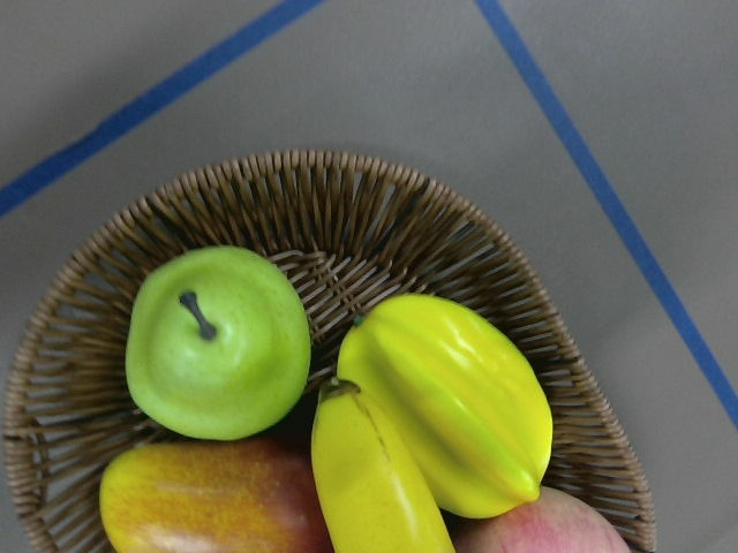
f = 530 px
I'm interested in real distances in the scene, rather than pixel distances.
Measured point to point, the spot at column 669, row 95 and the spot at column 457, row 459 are 8 inches apart.
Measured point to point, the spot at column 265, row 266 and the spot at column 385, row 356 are 2 inches apart.
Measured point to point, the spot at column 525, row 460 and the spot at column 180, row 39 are 9 inches apart.
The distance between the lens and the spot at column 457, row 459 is 8 inches.
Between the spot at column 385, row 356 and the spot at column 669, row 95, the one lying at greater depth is the spot at column 669, row 95.
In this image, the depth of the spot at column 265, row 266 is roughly 8 inches.
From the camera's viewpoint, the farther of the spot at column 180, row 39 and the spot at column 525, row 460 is the spot at column 180, row 39.
